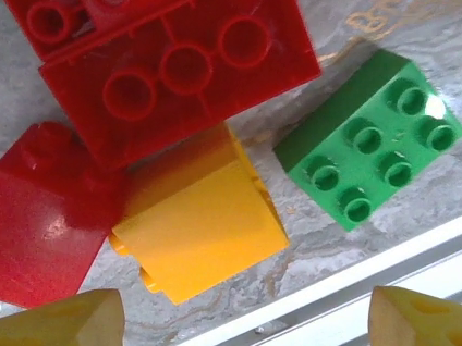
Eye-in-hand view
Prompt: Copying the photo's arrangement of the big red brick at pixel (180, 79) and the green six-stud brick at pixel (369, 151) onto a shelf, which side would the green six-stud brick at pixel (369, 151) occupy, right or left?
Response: Right.

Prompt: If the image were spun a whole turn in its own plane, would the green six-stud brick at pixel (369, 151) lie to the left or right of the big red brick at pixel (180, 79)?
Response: Right.

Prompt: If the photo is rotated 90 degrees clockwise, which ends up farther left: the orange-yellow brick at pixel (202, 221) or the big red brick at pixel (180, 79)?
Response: The orange-yellow brick.

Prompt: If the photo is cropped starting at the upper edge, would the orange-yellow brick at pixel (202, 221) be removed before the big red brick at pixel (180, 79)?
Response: No.

